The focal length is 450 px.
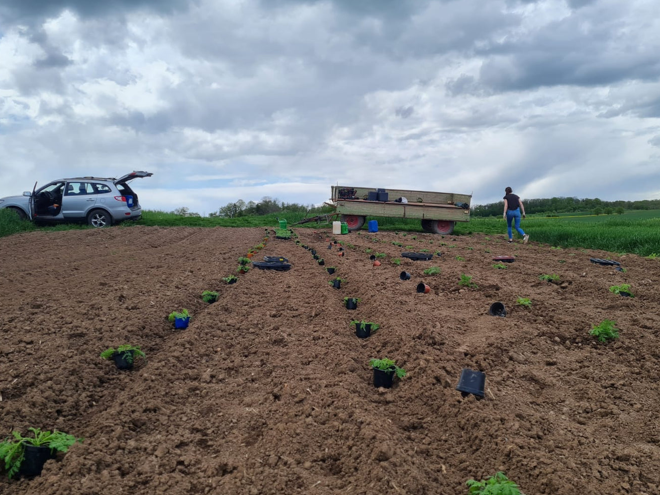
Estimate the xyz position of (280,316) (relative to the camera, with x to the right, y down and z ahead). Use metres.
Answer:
(-0.63, 0.89, 5.73)

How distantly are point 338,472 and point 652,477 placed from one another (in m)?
1.93

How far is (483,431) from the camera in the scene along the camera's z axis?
317cm

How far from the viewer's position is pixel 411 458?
9.30 feet

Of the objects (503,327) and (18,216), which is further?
(18,216)

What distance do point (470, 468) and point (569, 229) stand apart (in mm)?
18938

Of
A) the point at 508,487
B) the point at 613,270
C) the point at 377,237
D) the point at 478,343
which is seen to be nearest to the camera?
the point at 508,487

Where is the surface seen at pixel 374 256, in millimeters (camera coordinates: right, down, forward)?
(1072, 203, 10656)

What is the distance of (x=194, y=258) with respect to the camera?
33.2 ft

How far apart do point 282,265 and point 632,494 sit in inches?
269

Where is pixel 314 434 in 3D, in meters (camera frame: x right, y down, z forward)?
(-0.11, 1.29, 3.11)

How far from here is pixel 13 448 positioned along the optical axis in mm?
2772

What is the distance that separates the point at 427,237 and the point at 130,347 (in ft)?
47.3

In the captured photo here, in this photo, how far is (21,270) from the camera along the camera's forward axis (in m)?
8.30

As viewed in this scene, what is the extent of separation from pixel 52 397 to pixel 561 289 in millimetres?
7303

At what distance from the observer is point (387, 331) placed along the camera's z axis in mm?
5025

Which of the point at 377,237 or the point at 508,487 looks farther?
the point at 377,237

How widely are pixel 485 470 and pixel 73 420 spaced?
2.97 m

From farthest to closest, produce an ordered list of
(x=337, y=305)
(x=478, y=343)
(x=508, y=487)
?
(x=337, y=305) > (x=478, y=343) > (x=508, y=487)

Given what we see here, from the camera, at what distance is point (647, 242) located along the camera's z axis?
47.6ft

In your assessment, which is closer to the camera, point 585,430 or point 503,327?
point 585,430

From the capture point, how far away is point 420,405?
11.9 ft

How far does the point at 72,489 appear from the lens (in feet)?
8.32
